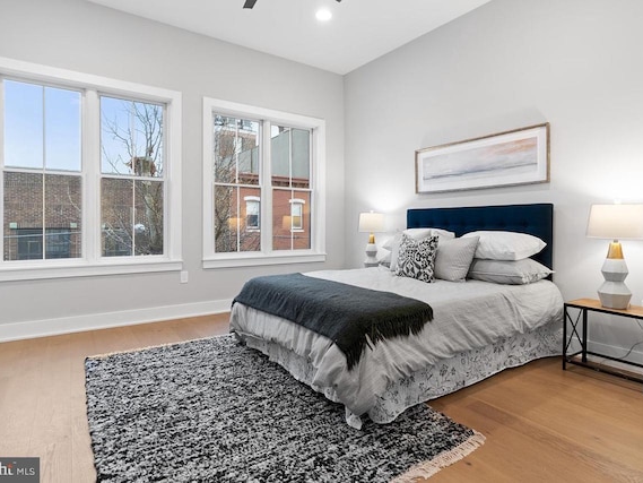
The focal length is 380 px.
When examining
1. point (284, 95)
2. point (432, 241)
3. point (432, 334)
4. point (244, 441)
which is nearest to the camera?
point (244, 441)

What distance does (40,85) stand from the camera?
11.3 feet

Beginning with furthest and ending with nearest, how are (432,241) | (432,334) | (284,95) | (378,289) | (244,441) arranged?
(284,95) > (432,241) > (378,289) > (432,334) > (244,441)

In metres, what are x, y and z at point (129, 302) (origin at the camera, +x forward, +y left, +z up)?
(3.81, 1.92, -0.61)

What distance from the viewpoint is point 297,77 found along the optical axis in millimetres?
4818

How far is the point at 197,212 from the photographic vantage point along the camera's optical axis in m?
4.17

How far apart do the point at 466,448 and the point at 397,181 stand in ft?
10.6

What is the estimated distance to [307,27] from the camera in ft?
12.9

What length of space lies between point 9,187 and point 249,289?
7.78 ft

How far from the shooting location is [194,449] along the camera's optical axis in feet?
5.51

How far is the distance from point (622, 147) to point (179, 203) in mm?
3886

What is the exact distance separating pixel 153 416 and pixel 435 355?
1526 millimetres

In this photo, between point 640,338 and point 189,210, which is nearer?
point 640,338

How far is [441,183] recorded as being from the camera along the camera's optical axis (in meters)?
3.91

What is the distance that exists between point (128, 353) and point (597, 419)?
3.07m

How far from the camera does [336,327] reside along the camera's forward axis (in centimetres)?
196

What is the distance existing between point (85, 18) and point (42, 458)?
364cm

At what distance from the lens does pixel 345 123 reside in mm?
5264

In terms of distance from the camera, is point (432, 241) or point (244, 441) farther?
point (432, 241)

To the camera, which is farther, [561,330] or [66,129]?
[66,129]

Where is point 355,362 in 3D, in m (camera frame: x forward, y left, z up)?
(1.84, -0.16, -0.59)

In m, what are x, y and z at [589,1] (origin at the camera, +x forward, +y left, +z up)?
(2.80, -1.98, 1.77)

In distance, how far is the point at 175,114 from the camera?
3.99m
